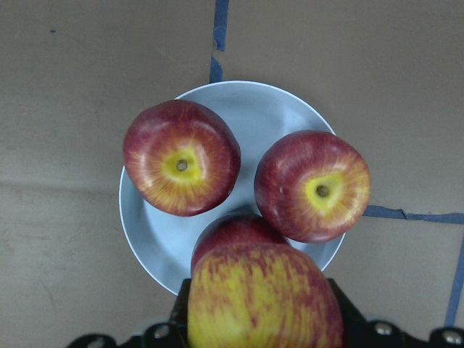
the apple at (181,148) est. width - 2.7 in
